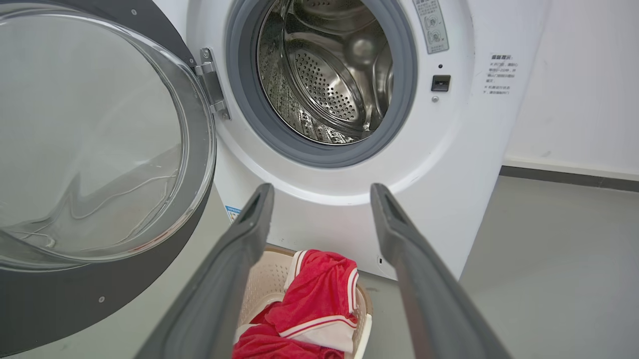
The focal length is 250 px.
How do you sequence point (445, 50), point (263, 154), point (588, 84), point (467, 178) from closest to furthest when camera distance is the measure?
point (445, 50) → point (467, 178) → point (263, 154) → point (588, 84)

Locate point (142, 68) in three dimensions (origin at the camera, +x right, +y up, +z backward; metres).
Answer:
(-0.274, 0.170, -0.385)

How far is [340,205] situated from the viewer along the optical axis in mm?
508

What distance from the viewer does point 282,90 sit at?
765mm

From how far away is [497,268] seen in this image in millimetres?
611

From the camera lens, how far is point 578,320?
1.589ft

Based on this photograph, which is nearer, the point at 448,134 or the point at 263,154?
the point at 448,134

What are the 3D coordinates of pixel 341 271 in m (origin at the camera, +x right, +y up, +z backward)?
(0.048, -0.183, -0.471)

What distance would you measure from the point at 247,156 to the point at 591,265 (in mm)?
886

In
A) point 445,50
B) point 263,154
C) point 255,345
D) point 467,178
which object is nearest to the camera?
point 445,50

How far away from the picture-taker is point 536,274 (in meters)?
0.582

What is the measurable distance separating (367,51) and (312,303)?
66.2 centimetres

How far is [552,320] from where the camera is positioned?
49.3 centimetres

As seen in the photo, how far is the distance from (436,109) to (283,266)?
435 mm

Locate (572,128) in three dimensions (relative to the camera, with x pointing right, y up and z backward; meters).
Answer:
(0.802, 0.149, -0.740)

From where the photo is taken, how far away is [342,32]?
0.691m

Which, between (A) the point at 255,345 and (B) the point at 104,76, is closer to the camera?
(B) the point at 104,76

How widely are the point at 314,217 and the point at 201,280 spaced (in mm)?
505

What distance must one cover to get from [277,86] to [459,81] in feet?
1.779

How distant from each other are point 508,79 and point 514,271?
0.538m

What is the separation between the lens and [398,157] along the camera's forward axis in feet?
1.384

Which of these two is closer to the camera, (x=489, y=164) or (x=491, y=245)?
(x=489, y=164)

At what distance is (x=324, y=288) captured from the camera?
474 millimetres
